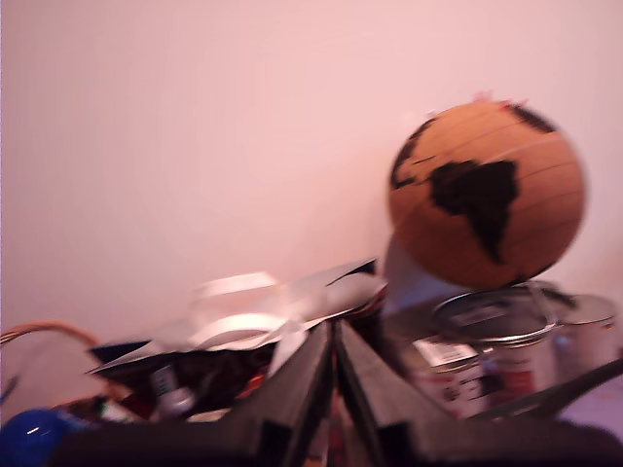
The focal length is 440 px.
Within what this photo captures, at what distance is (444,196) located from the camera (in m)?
0.518

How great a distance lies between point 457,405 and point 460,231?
20.0cm

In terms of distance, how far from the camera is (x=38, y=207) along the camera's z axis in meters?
0.709

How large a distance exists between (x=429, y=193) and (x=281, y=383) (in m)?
0.467

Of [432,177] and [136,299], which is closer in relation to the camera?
[432,177]

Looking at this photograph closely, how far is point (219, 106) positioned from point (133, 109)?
133mm

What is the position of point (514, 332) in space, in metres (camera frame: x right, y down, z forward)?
(0.247, 0.125, 0.549)

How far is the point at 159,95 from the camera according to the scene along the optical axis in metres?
0.697

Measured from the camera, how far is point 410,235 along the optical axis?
0.564m

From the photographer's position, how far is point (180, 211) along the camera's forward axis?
73.1 centimetres

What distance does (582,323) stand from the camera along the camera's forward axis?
54.4 centimetres

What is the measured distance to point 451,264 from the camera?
0.543m

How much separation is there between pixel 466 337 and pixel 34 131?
705 millimetres

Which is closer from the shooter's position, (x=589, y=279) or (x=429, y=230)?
(x=429, y=230)

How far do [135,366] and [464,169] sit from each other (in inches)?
16.56

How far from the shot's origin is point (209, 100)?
705 mm

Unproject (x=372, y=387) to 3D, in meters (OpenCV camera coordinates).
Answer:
(0.012, 0.032, 0.090)

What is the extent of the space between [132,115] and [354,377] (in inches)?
27.77

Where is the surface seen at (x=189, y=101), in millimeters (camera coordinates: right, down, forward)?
(-200, -208, 703)

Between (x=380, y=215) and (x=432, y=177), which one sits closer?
(x=432, y=177)

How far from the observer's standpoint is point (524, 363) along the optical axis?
52.1cm
